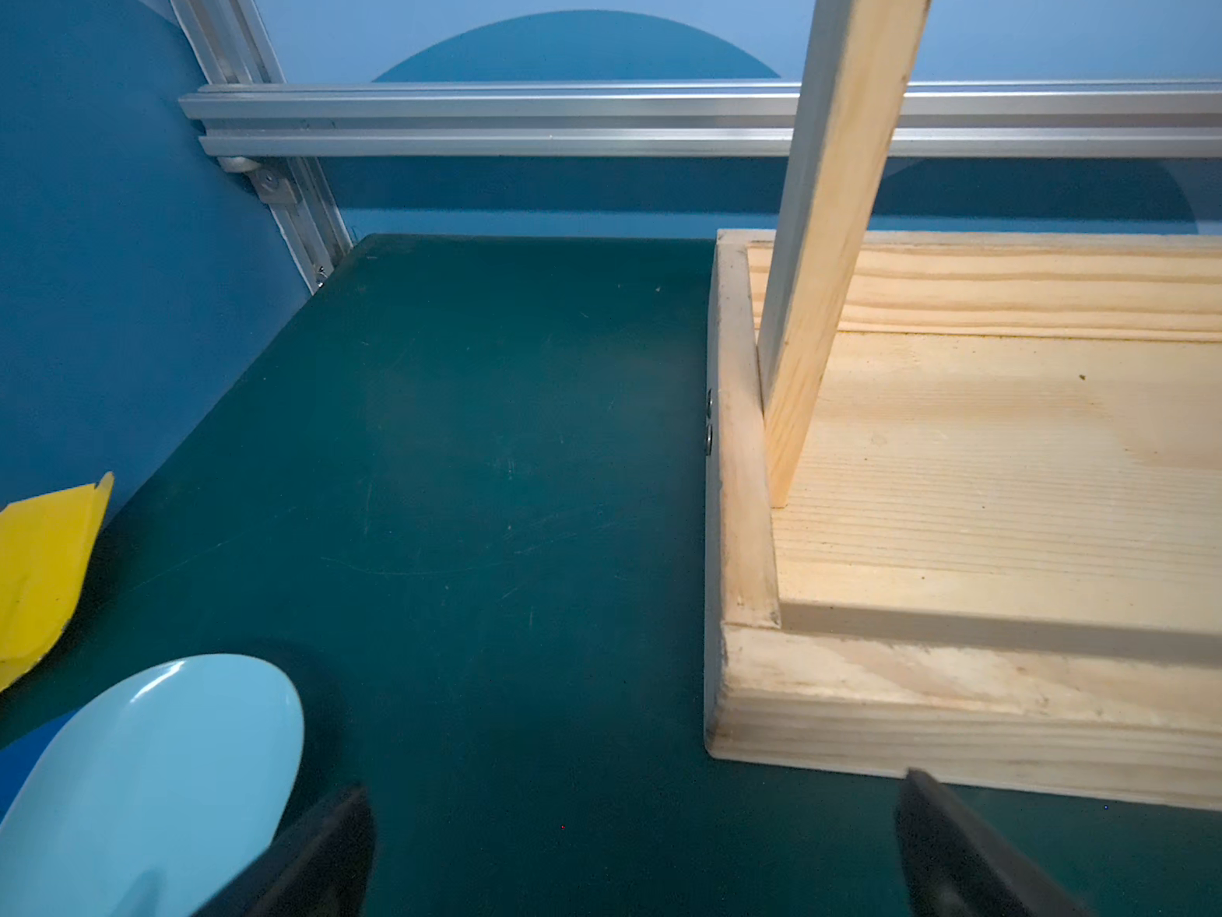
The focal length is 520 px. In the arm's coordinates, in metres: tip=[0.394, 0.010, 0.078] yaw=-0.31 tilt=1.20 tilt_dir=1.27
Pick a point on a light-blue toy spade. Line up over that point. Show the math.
Light-blue toy spade: at (135, 783)
Where the gripper would land: (637, 851)
Offset right in the picture ≈ -0.148 m
Offset up in the picture ≈ 0.014 m
Picture right, in the arm's axes = (cos(yaw), sin(yaw)) = (cos(-0.31), sin(-0.31)) = (0.952, -0.305)
Picture up, in the arm's axes = (-sin(yaw), cos(yaw)) = (0.305, 0.952)
Move = offset right * picture right + offset up * picture up = -0.148 * (0.952, -0.305) + 0.014 * (0.305, 0.952) = (-0.137, 0.058) m
New position = tip + move = (0.394, 0.010) + (-0.137, 0.058) = (0.257, 0.068) m
Length of the move = sqrt((-0.137)^2 + 0.058^2) = 0.149 m
Lined up already (within 0.02 m)? 0.149 >= 0.02, so no
